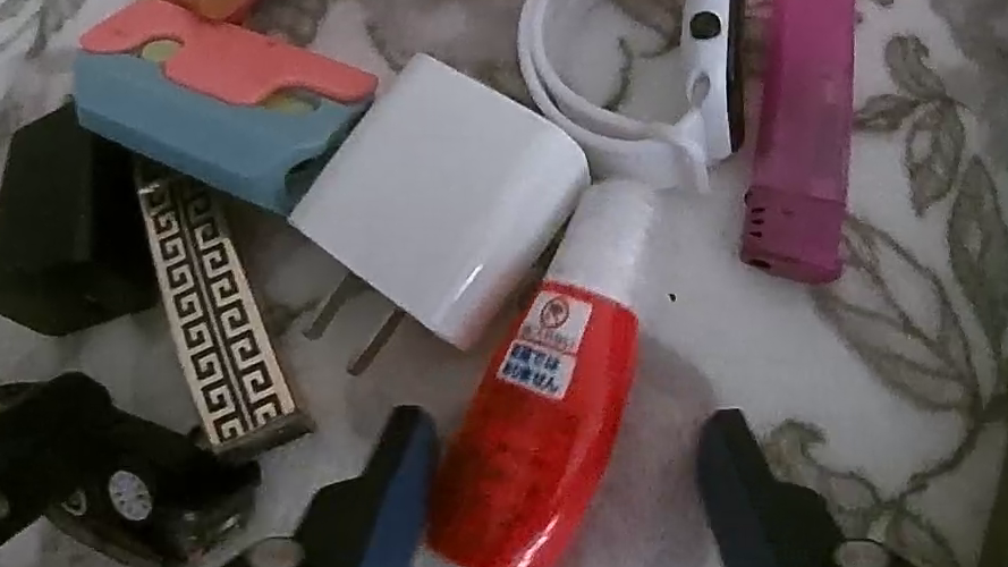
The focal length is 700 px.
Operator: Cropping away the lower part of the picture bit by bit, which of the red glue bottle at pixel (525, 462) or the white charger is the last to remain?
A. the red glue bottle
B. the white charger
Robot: B. the white charger
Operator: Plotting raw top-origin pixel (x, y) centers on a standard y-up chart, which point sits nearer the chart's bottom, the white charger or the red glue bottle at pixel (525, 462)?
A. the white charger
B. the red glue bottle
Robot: A. the white charger
